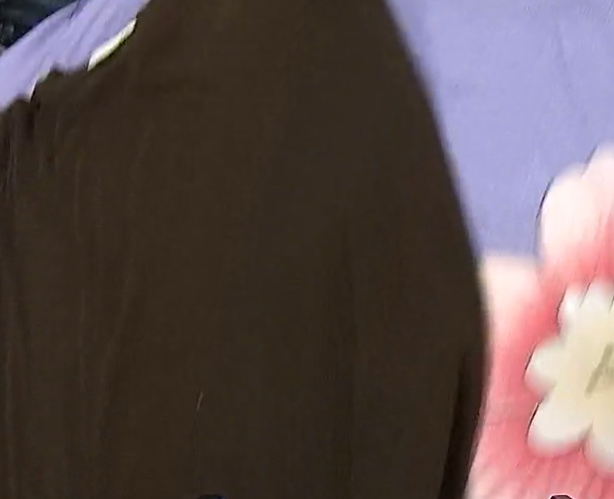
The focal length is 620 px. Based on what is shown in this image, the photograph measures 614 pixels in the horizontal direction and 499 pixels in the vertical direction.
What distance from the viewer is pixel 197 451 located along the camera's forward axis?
267mm

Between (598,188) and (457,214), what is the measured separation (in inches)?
2.25

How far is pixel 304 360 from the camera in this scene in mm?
254

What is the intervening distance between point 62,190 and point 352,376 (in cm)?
29.7

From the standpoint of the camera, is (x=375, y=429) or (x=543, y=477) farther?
(x=375, y=429)

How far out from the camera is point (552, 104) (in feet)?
0.79

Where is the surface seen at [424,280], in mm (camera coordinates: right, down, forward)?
(46, 12, 237)

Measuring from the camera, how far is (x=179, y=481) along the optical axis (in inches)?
10.47

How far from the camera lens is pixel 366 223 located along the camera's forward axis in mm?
265

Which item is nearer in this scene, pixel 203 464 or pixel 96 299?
pixel 203 464

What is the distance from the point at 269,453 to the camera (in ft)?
0.80

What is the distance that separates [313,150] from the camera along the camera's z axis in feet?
0.99

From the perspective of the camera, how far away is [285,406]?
0.25 metres

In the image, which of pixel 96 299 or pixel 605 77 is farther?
pixel 96 299

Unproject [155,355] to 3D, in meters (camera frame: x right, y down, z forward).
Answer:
(-0.078, 0.052, 0.308)

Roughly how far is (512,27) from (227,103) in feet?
0.56

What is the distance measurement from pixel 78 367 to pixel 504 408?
0.825ft
